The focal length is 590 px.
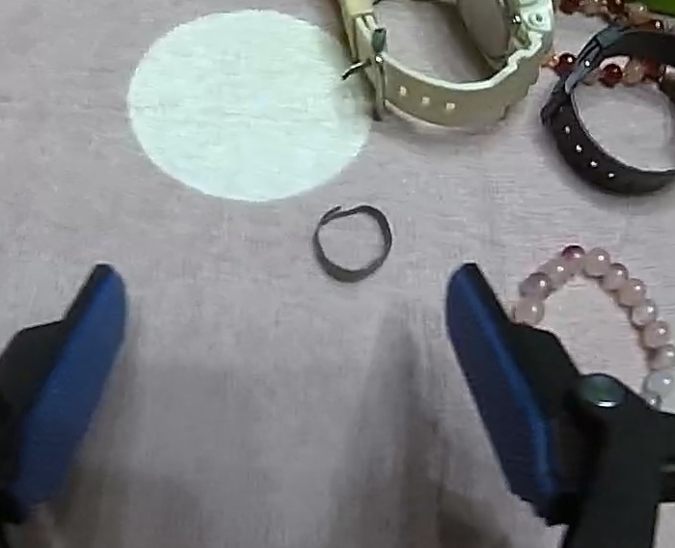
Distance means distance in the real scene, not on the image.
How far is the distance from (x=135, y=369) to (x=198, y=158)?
0.060 metres

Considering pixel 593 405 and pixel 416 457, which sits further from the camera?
pixel 416 457

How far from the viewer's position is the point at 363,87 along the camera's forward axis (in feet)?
0.571

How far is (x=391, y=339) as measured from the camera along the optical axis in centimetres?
14.9

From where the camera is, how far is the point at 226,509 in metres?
0.128

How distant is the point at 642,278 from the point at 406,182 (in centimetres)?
8.1

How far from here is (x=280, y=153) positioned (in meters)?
0.161

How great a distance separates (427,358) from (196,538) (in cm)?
7.1

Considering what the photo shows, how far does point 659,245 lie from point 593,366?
0.049m

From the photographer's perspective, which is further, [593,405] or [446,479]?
[446,479]

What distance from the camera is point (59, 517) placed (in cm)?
11.9

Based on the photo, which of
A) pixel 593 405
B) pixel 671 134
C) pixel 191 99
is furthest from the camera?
pixel 671 134

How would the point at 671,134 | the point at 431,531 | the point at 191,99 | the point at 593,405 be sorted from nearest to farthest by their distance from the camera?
the point at 593,405, the point at 431,531, the point at 191,99, the point at 671,134

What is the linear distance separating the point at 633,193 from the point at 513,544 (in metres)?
0.115

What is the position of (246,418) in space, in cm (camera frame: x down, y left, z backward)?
(3.5, 2.0, -13.6)

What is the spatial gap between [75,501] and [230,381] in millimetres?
48

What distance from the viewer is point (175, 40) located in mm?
169

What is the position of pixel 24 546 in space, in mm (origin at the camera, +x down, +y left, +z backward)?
(69, 68, -114)

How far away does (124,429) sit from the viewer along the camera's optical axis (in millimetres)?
129

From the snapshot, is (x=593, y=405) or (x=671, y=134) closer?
(x=593, y=405)

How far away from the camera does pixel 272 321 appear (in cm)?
14.5

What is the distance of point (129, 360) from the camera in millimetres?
135

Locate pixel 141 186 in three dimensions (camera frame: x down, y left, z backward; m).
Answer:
(-0.022, 0.052, -0.150)
